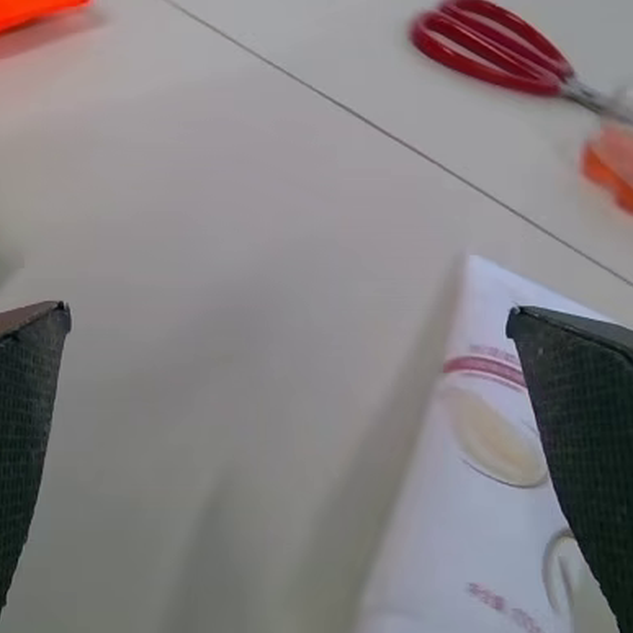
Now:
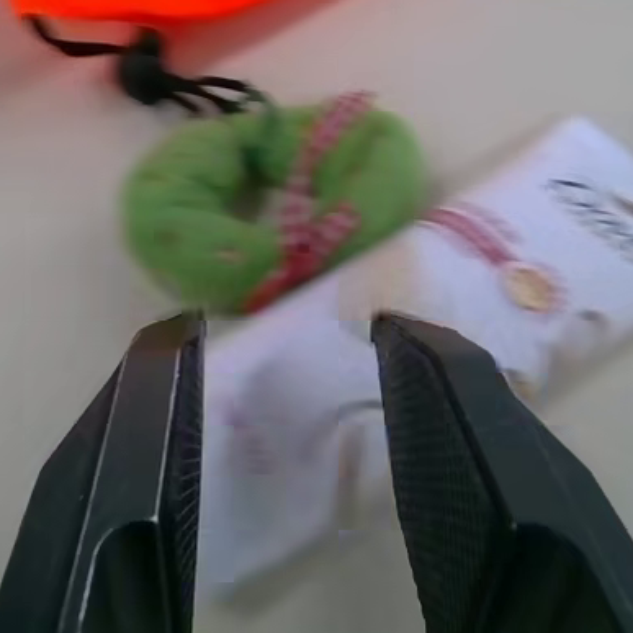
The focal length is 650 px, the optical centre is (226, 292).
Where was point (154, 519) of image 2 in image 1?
on the gripper
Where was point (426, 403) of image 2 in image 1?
on the gripper
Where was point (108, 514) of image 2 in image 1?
on the gripper
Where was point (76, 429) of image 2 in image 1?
on the gripper
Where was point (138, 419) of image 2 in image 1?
on the gripper
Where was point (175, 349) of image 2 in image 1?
on the gripper
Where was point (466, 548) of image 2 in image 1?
on the gripper
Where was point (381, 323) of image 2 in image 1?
on the gripper
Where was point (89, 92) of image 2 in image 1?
out of view
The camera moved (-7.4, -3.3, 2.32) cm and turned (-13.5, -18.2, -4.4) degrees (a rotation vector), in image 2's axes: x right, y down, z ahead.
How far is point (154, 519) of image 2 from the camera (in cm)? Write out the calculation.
In image 1: it moves with the camera, so can't triangulate
Estimated depth: about 6.0 cm
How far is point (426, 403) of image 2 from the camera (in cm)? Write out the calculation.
In image 1: it moves with the camera, so can't triangulate
Estimated depth: about 7.7 cm
